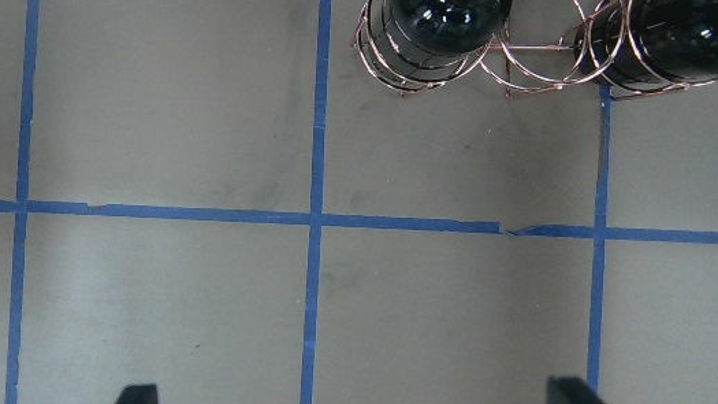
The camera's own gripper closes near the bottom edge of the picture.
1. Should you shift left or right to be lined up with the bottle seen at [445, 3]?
Pretty sure it's right.
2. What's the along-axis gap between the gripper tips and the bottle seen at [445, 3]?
The bottle seen at [445, 3]: 0.202 meters.
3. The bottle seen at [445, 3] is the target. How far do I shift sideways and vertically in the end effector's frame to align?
It's 0.067 meters to the right and 0.127 meters up.
